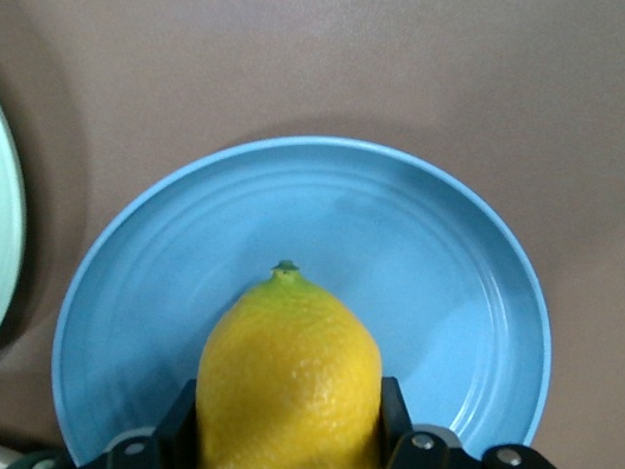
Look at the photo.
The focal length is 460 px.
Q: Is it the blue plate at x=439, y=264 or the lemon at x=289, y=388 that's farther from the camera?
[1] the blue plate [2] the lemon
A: 1
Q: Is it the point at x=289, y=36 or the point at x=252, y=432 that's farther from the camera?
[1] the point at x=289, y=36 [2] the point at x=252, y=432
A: 1
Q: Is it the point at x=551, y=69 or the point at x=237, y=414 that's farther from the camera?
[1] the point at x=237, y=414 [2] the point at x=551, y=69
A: 2
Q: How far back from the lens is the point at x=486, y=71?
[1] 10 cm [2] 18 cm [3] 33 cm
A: 2
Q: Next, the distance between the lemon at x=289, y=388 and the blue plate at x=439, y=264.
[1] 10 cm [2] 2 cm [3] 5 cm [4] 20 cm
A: 1
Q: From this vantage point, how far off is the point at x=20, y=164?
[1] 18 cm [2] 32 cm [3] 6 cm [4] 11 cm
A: 1
